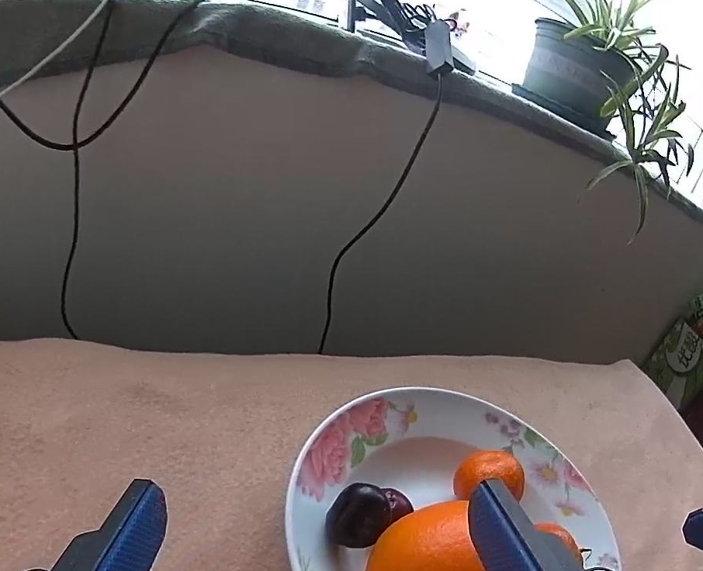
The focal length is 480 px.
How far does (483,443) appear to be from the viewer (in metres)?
0.26

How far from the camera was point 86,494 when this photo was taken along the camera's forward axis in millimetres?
174

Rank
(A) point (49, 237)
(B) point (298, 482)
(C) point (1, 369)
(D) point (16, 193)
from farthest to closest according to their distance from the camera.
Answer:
(A) point (49, 237) > (D) point (16, 193) > (C) point (1, 369) > (B) point (298, 482)

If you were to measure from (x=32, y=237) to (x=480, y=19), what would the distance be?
3.828 ft

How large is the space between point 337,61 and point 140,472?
31.4cm

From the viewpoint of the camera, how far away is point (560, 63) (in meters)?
0.49

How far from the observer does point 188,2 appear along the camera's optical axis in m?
0.29

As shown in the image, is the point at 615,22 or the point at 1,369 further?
the point at 615,22

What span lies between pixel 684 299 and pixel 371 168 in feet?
2.23

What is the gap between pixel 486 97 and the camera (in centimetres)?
40.2

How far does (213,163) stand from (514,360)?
0.954 ft

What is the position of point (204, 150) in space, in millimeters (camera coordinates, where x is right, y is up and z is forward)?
(-110, 106, 344)

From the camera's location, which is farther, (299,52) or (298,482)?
(299,52)

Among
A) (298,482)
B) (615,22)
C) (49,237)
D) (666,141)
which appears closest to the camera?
(298,482)

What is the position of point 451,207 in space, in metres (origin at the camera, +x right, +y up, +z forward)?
(0.097, 0.077, 0.452)

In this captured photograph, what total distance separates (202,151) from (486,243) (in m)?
0.30

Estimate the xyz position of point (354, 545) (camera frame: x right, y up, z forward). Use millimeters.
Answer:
(2, -106, 175)

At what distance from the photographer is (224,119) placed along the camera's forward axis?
33.8 cm

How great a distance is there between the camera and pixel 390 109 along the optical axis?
0.38 metres

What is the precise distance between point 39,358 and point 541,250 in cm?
50.4

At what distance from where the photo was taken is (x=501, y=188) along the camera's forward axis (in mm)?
460

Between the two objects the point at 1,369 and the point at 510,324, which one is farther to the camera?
the point at 510,324

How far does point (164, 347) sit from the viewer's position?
0.43 m
